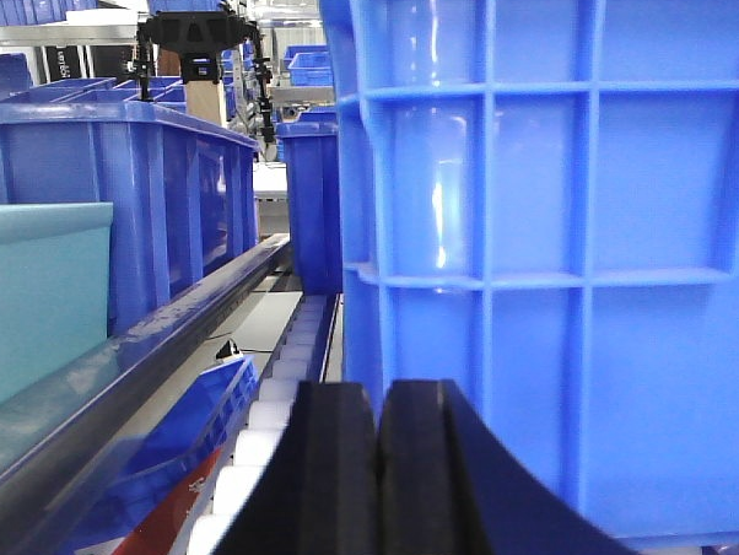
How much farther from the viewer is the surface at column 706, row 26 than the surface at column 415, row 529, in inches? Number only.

4.0

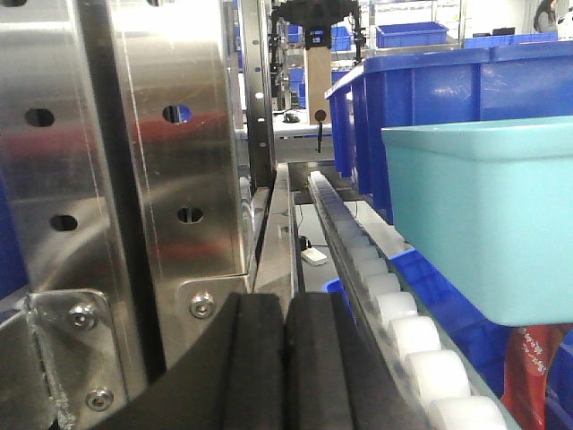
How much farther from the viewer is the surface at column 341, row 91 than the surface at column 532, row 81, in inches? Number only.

9.6

